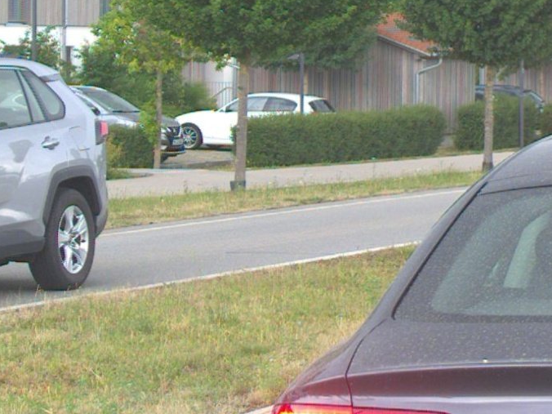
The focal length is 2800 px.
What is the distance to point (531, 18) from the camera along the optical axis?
171ft

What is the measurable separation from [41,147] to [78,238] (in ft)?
2.52

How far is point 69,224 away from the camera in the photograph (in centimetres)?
1914

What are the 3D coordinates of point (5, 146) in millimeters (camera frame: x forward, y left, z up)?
(18379, 1780, 393)

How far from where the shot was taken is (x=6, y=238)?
60.1ft

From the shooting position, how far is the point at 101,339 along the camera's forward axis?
1494 centimetres

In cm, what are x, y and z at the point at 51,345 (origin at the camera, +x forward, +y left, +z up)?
(1447, 116, -71)

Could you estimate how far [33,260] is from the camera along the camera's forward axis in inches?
752

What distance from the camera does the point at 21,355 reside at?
45.1 ft

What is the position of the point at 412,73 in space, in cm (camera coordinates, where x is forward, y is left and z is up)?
(7112, -347, 338)

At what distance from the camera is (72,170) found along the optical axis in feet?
63.5

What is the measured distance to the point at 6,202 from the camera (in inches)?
723

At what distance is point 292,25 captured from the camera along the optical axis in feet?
135
